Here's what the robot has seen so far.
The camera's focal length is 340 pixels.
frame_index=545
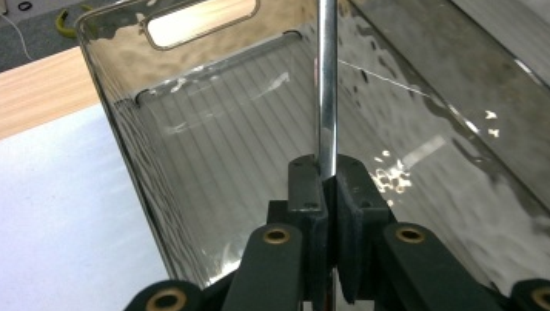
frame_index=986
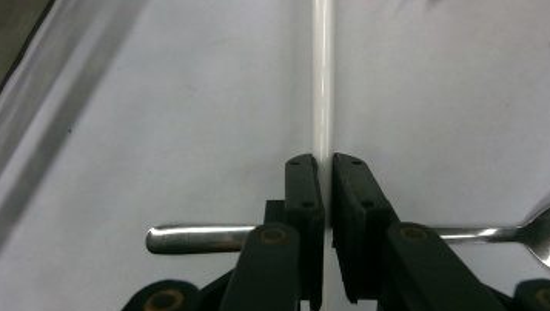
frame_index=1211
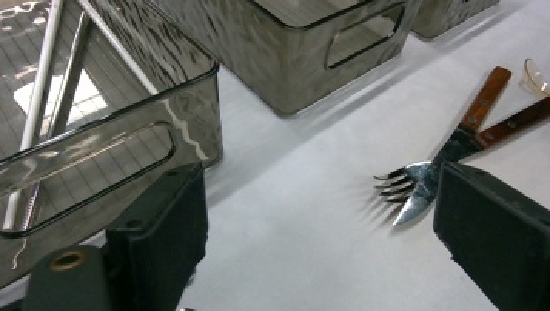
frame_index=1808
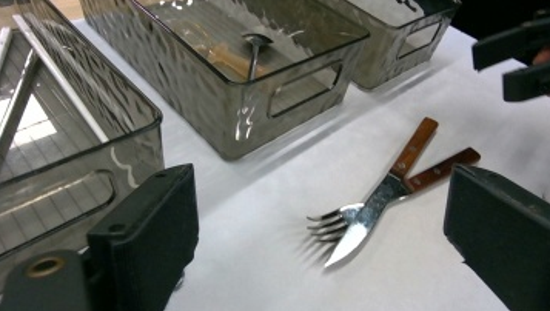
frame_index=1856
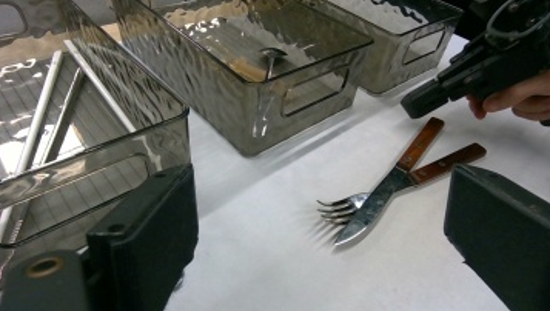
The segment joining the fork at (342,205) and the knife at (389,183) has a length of 4.8 cm.
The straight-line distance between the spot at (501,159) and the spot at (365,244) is 19.2 cm.
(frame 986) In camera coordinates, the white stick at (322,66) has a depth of 11.5 cm.
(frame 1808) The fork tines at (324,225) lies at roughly 24.0 cm from the camera.
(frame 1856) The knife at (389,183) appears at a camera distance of 27.9 cm.
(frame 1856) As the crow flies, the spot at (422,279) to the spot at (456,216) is 16.1 cm.
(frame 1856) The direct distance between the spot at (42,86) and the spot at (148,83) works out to 16.5 cm.
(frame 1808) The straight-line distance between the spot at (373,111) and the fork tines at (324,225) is 15.4 cm.
